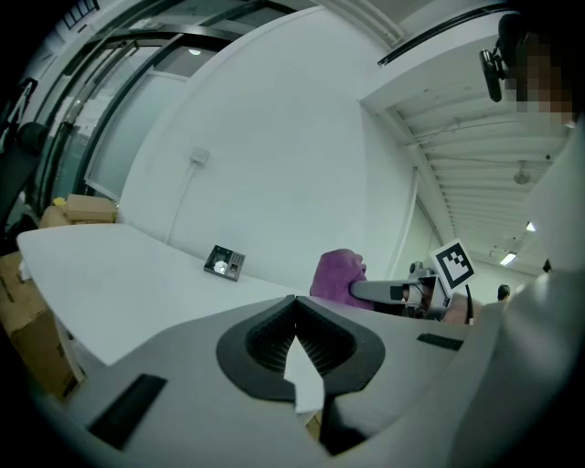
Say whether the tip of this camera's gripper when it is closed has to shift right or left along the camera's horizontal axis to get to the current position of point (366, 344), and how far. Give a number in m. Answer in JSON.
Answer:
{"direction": "right", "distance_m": 0.025}

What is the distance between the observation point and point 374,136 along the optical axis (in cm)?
105.2

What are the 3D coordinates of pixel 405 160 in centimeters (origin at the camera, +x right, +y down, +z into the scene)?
(139.8, -91.0, 132.4)

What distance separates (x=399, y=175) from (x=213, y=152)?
5.906 ft

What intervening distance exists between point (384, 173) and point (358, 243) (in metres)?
0.763

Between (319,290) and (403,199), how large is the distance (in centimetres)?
178.6

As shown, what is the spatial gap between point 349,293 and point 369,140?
1.405 m

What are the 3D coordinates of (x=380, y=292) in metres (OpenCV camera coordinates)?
(0.126, 0.086, 0.170)

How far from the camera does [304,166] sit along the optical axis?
2.754 feet

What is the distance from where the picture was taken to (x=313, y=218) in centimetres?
91.2

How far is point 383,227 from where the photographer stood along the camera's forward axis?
4.075 feet

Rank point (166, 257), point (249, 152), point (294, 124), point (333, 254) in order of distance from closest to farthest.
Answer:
point (333, 254) → point (166, 257) → point (249, 152) → point (294, 124)

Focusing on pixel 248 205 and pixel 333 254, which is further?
pixel 248 205

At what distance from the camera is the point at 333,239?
1.001 meters

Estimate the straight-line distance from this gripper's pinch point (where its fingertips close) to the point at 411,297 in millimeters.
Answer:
166

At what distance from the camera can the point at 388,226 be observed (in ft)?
4.225

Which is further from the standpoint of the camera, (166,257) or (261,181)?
(261,181)

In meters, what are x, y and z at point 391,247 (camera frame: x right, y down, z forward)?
(1.115, 0.160, 1.370)

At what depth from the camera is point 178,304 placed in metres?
0.291

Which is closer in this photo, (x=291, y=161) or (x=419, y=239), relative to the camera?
(x=291, y=161)

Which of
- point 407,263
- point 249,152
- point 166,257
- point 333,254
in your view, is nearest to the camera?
point 333,254

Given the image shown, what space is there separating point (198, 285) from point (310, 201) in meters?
0.759

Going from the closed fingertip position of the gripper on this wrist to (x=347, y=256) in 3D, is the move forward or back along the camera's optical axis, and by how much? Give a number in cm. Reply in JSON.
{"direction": "forward", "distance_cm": 11.2}

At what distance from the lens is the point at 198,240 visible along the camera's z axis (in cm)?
67.4

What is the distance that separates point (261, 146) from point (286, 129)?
0.211 metres

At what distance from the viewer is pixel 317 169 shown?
0.876 meters

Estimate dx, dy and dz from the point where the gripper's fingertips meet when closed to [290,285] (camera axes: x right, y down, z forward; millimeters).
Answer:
(-29, 310, 808)
